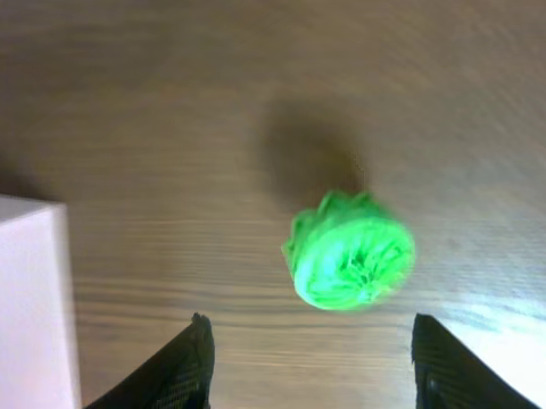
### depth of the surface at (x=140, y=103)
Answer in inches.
About 8.3 in from the camera.

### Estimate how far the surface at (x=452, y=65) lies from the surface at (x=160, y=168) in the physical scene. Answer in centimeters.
Somewhere around 16.4 cm.

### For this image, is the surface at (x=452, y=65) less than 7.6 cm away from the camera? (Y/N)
N

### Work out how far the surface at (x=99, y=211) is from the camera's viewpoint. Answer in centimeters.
It's 23.4 cm away.

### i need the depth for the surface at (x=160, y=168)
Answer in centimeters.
It's 21.8 cm away.

